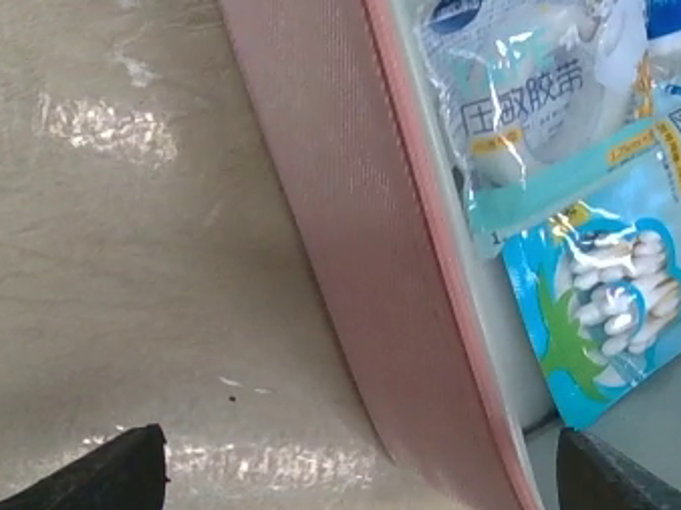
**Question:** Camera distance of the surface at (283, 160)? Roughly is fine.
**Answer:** The surface at (283, 160) lies at roughly 20 cm from the camera.

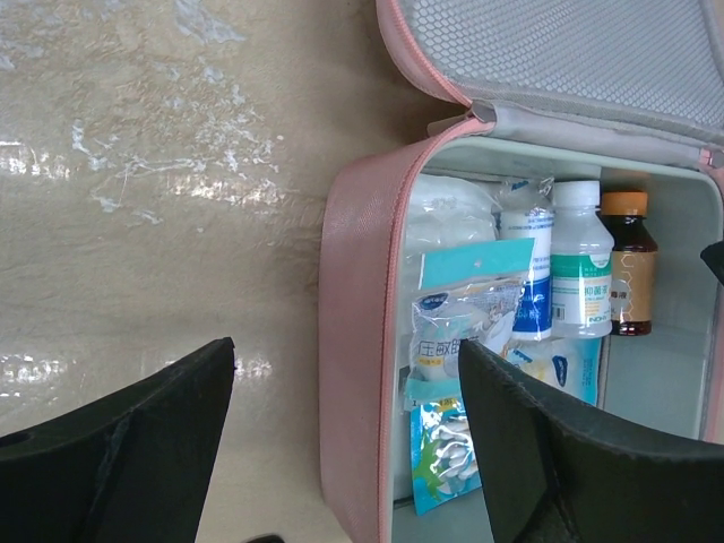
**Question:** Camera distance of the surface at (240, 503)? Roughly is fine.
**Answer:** The surface at (240, 503) lies at roughly 24 cm from the camera.

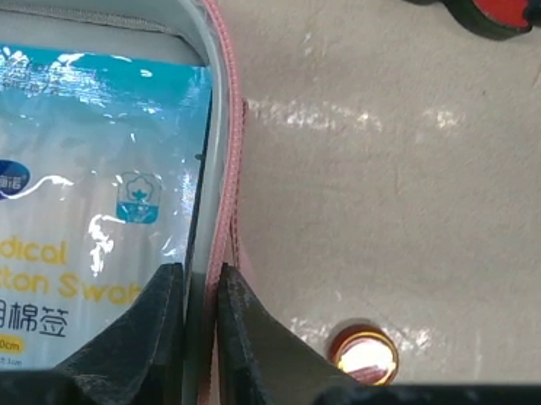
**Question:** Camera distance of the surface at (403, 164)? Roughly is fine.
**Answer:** The surface at (403, 164) lies at roughly 22 cm from the camera.

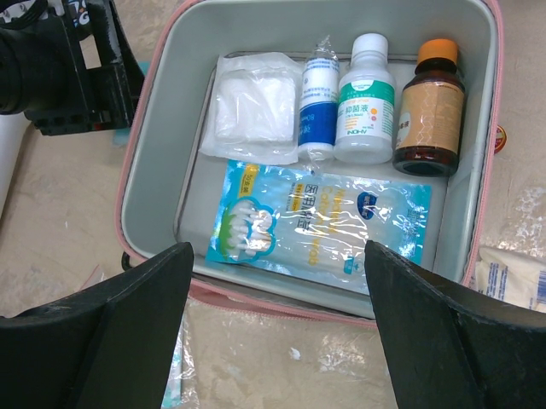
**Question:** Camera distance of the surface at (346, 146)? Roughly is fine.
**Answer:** The surface at (346, 146) lies at roughly 25 cm from the camera.

